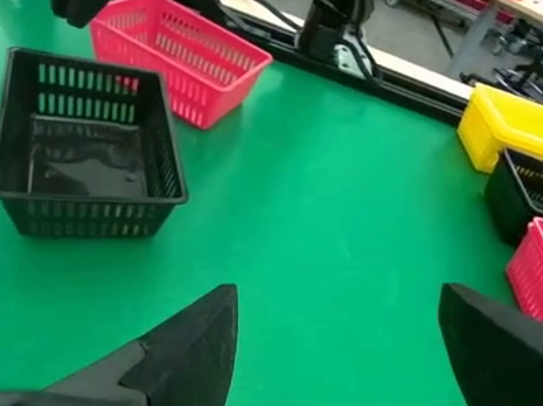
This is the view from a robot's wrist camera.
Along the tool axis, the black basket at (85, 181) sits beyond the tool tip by 217 mm.
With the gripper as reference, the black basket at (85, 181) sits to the left.
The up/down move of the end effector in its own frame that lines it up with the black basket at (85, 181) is 27 mm down.
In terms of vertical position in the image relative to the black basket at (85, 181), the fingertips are further down.
